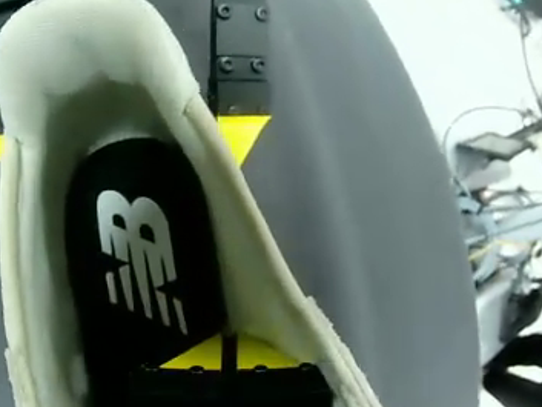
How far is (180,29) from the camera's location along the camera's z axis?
19.0 cm

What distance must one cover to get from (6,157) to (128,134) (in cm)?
5.0

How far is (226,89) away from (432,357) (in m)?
0.213

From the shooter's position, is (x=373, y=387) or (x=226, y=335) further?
(x=373, y=387)

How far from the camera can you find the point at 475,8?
207.1cm

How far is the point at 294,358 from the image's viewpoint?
0.313 ft

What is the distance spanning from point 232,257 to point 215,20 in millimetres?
82

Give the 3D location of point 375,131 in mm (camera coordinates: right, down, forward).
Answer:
(74, -50, 217)

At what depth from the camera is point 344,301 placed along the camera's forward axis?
0.178m

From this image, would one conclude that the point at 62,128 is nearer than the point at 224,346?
Yes

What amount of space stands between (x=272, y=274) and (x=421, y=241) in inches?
6.20

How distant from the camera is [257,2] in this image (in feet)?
0.334

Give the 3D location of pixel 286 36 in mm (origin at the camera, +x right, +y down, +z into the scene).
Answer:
(14, -122, 215)

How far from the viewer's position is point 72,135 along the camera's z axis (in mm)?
86

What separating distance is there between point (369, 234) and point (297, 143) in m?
0.071

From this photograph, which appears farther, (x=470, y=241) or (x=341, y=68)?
(x=470, y=241)

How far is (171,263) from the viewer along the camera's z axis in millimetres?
113

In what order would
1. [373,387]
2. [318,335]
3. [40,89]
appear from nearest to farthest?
1. [40,89]
2. [318,335]
3. [373,387]

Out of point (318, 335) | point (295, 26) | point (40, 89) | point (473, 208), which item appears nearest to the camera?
point (40, 89)

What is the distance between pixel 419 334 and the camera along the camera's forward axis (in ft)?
0.626

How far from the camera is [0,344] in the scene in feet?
0.370

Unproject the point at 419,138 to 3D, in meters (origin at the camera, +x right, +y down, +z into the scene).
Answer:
(0.117, -0.050, 0.232)

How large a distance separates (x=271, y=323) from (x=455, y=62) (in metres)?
2.073
